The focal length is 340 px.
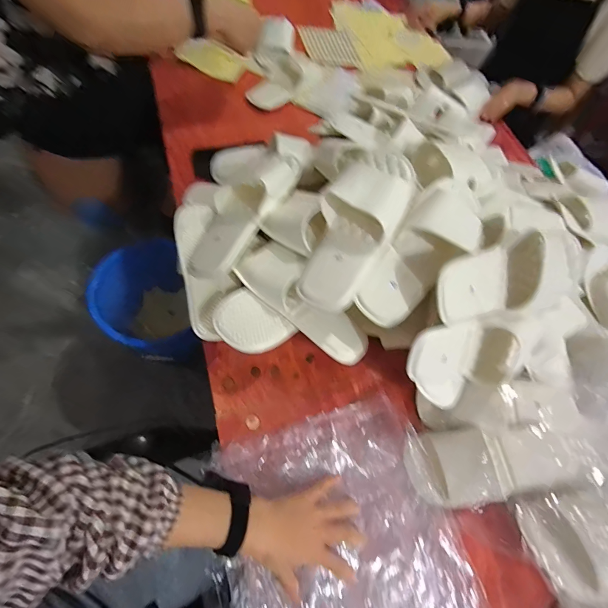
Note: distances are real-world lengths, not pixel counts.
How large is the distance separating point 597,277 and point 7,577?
2.800 feet

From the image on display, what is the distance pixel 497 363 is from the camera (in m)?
0.497

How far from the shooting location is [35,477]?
247 millimetres

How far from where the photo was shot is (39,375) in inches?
36.77

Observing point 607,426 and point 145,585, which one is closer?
point 145,585

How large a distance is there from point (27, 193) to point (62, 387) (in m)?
0.915

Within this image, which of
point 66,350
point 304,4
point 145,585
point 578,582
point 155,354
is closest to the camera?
point 145,585

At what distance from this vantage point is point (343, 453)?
0.493m

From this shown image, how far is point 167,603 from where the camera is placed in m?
0.426

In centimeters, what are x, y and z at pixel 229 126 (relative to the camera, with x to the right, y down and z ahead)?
(-17.2, -40.8, 78.9)

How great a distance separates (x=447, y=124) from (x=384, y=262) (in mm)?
364

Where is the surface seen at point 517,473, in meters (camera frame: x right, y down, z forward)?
(0.305, 0.243, 0.489)

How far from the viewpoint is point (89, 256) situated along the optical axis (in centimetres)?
113.6

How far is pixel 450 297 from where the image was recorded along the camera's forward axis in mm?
455

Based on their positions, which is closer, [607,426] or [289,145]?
[607,426]

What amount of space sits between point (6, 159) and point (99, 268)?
2.746 ft

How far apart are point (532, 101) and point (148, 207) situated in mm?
1188

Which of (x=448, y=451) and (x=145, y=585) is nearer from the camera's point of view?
(x=145, y=585)

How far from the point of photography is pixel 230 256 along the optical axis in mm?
506

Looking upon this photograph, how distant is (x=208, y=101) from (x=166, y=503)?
824 millimetres

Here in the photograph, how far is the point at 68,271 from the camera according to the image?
3.722 ft

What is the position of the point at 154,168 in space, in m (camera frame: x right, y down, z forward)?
(-0.475, -0.430, 1.080)

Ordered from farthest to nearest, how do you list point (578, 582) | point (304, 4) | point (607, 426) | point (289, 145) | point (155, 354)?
1. point (304, 4)
2. point (155, 354)
3. point (289, 145)
4. point (607, 426)
5. point (578, 582)
